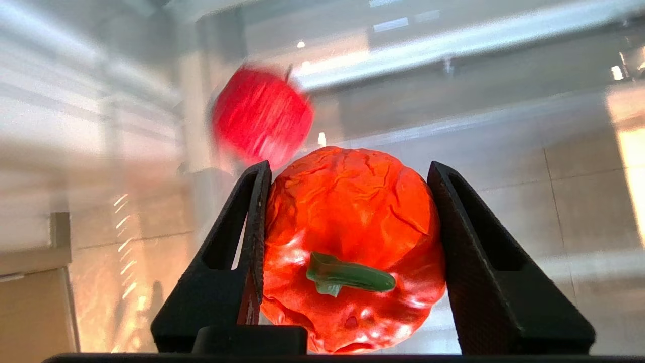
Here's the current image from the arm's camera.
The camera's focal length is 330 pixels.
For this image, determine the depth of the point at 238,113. 9.5 inches
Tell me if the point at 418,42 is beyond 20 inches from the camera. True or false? false
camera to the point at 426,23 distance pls 11.8 inches
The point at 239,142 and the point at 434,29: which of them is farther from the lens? the point at 434,29
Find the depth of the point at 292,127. 10.4 inches
